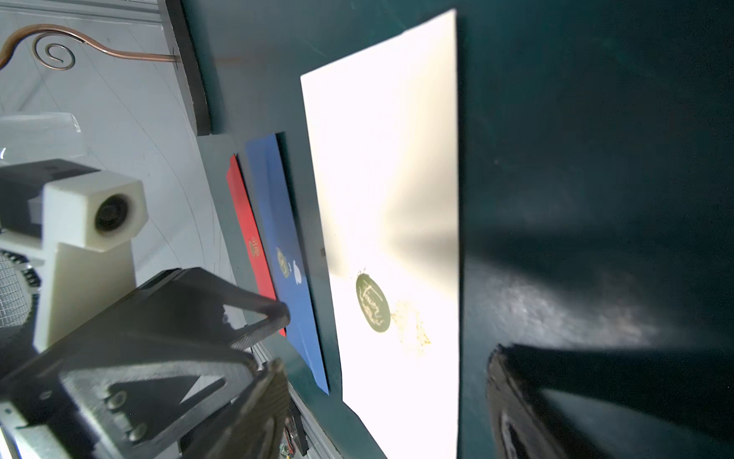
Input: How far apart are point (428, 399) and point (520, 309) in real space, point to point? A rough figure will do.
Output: around 8 centimeters
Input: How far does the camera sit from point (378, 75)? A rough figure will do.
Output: around 11 centimeters
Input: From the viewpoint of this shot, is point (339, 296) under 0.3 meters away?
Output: yes
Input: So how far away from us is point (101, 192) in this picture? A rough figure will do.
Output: around 14 centimeters
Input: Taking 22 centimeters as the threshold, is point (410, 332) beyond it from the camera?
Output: no
